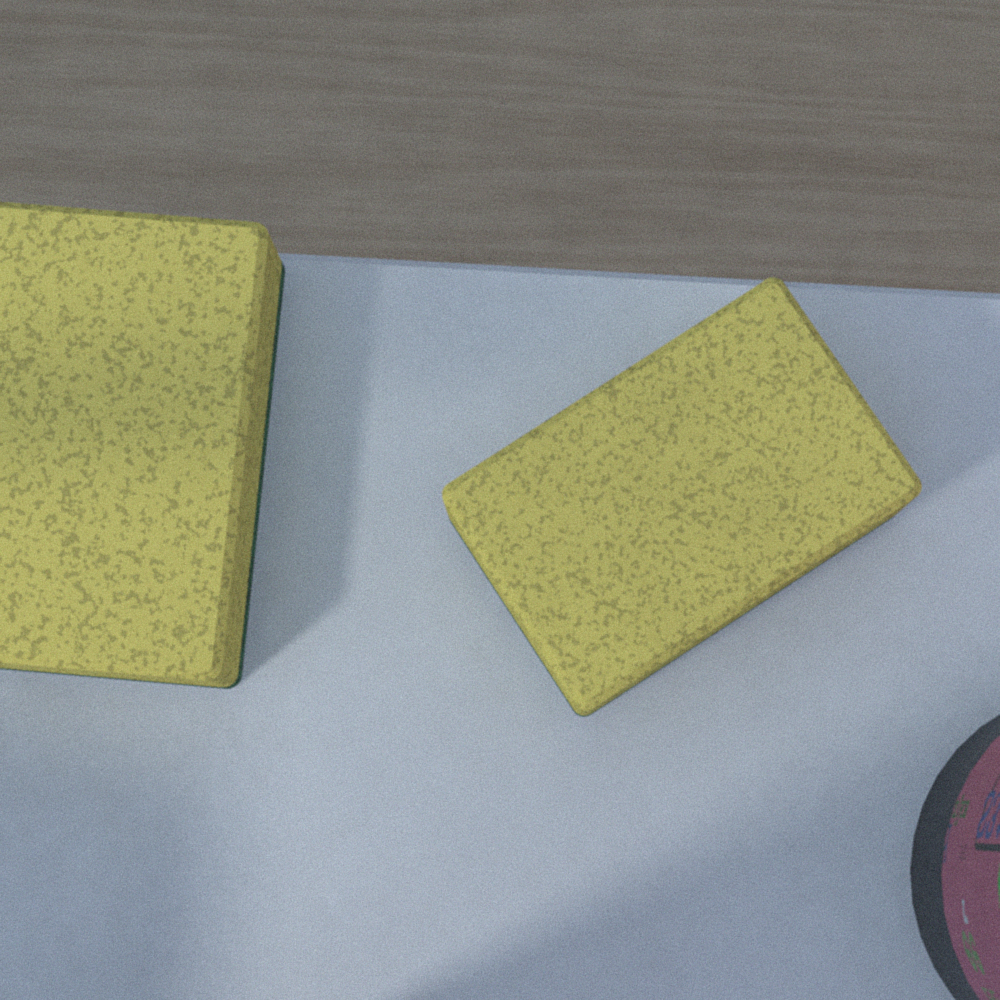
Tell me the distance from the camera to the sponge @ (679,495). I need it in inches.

18.2 in

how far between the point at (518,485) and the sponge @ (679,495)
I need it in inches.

1.4 in

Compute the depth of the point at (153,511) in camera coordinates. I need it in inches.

18.4 in

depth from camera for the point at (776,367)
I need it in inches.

18.3 in

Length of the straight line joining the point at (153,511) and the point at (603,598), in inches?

4.0 in

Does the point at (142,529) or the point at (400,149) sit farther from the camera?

the point at (400,149)

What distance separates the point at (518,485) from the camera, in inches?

18.2 in

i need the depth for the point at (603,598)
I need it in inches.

18.1 in

